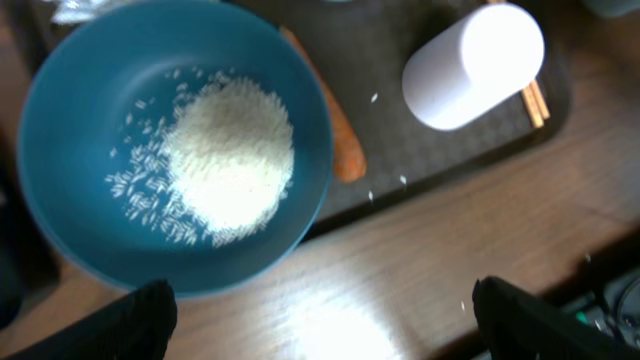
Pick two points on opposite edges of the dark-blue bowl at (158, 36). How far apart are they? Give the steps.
Physical size ~ 20.2 cm
Edges: (18, 144), (331, 152)
Size in pixels = sqrt((331 - 18)**2 + (152 - 144)**2) = 313 px
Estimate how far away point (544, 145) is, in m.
0.291
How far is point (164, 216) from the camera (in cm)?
25.4
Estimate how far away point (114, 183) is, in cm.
24.9
